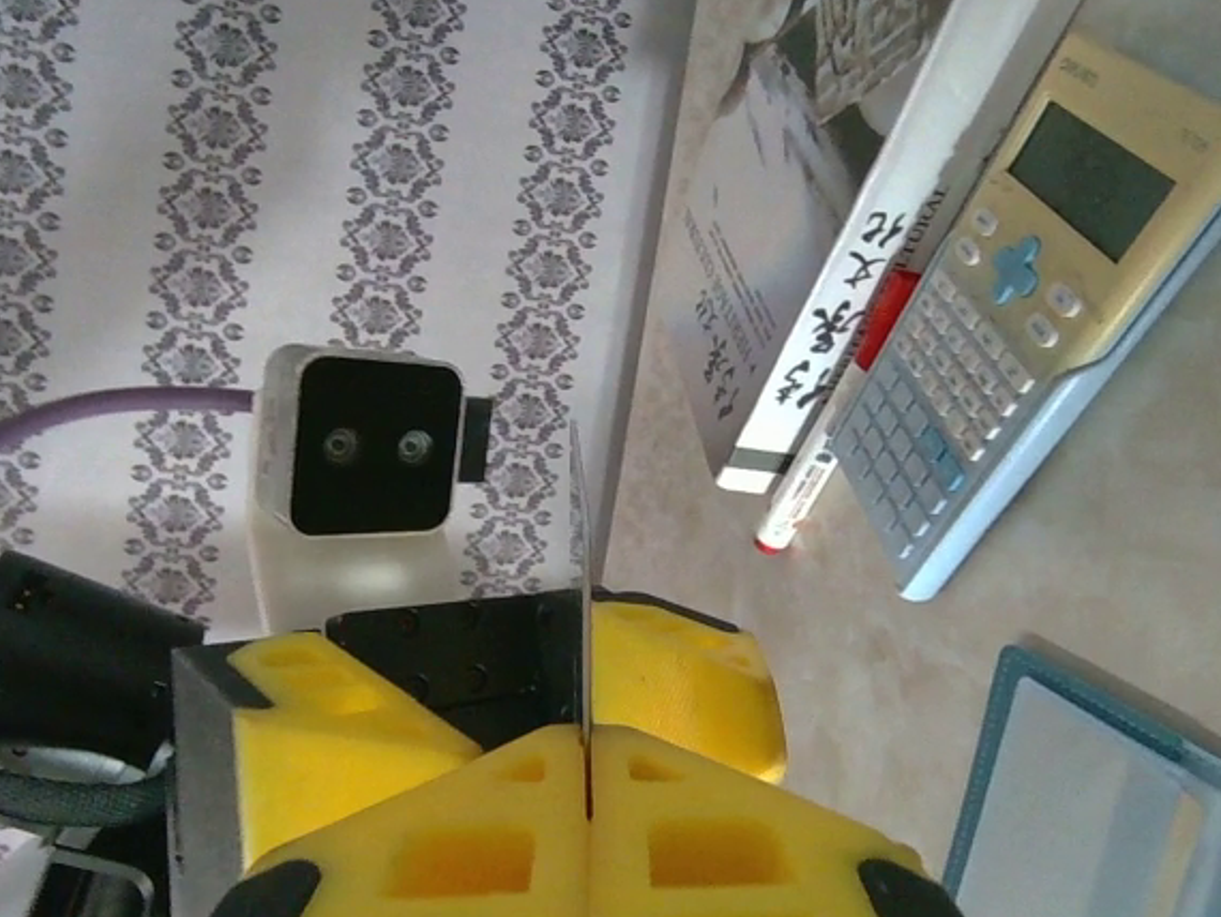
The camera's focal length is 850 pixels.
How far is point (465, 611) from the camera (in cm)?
20.4
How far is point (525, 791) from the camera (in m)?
0.07
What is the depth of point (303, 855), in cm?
6.4
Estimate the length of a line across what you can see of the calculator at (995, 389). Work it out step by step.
Physical size ≈ 15.7 cm
Endpoints: (891, 564), (1177, 86)
Size in pixels = √((1177 - 891)² + (564 - 86)²) = 557 px
